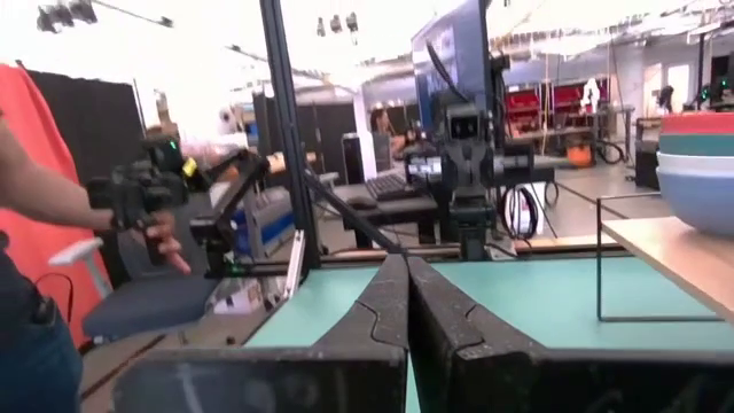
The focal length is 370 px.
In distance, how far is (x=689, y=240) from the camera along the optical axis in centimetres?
41.0

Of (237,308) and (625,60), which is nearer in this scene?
(237,308)

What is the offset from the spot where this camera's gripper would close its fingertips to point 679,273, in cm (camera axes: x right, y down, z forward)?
(27.5, 4.1, 23.0)

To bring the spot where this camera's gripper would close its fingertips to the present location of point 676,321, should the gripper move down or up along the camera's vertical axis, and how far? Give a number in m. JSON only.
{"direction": "down", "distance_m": 0.142}

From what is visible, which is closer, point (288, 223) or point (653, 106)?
point (288, 223)

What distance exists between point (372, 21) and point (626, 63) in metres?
3.346

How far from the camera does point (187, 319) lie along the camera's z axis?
67.57 inches

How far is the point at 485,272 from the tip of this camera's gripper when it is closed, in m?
0.711

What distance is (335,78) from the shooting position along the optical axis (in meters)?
4.745

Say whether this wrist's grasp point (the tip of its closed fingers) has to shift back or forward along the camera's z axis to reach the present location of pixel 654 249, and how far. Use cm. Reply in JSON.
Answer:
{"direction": "forward", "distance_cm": 29.0}

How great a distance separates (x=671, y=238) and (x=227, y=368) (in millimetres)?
531

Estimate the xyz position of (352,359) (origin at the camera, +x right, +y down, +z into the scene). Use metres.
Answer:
(-0.002, 0.015, 0.036)

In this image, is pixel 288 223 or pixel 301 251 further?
pixel 288 223

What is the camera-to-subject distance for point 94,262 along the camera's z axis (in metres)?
2.026

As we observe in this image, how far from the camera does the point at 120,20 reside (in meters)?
3.363

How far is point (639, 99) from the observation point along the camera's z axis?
482.5cm

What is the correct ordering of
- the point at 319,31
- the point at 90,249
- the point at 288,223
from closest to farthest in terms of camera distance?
the point at 90,249
the point at 288,223
the point at 319,31

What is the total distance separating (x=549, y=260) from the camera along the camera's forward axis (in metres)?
0.797

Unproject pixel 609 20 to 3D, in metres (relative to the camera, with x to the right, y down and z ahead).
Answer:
(3.046, -2.412, 4.684)

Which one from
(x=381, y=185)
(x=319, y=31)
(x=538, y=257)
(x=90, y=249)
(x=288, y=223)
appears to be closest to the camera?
(x=538, y=257)

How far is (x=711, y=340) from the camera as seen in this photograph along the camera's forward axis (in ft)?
1.554

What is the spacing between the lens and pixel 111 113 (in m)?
2.751

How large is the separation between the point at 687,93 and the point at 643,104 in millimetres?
514

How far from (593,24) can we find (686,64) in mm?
1272

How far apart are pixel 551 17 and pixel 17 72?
5.366m

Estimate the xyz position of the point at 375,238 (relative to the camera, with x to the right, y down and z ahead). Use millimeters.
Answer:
(10, 66, 839)

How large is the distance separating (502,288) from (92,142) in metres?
2.916
